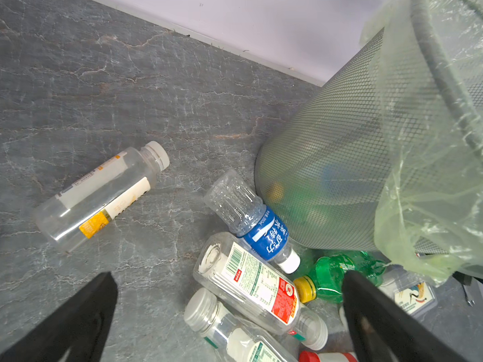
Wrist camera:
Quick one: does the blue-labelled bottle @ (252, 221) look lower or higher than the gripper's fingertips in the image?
higher

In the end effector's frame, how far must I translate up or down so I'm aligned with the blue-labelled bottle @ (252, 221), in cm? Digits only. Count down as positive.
12.3

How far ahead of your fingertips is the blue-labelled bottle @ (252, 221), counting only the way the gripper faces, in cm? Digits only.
17.6

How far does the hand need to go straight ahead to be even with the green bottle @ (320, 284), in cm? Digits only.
16.1

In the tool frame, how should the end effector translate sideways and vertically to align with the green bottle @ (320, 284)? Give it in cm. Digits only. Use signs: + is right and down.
(14.6, 22.5)

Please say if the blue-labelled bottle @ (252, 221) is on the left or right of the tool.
right

